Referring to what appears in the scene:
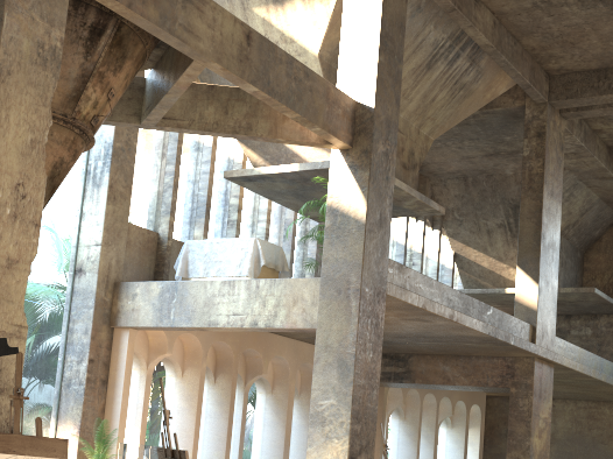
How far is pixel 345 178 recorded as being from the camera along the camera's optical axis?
45.2ft

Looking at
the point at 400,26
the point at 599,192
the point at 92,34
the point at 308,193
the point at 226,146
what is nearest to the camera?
the point at 92,34

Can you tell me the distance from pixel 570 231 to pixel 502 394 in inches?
190

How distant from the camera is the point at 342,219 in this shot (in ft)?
44.7

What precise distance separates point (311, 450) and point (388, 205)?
11.3ft

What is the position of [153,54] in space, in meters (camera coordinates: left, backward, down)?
(1.91, -12.78, -2.17)

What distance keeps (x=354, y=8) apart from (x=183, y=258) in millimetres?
4667

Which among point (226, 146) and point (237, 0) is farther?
point (226, 146)

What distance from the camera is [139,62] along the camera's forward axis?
1168cm

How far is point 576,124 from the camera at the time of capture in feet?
73.7

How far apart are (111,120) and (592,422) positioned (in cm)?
1866

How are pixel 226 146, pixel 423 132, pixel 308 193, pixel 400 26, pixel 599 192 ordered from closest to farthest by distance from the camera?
1. pixel 400 26
2. pixel 308 193
3. pixel 423 132
4. pixel 599 192
5. pixel 226 146

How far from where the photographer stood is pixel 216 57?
1120 cm

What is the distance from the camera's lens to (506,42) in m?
18.7

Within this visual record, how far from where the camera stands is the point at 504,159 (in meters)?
24.2

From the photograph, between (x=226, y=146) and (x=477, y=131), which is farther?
(x=226, y=146)

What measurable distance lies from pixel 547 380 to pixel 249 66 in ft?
35.5

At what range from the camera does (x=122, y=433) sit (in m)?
15.5

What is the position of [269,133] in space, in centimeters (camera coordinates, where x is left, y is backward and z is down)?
(49, -1365, -126)

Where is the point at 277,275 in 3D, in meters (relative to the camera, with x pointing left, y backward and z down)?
(0.45, -16.06, 0.73)

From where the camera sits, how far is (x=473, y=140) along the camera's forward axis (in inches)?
908

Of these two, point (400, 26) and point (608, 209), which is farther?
point (608, 209)

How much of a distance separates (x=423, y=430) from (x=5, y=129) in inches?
778
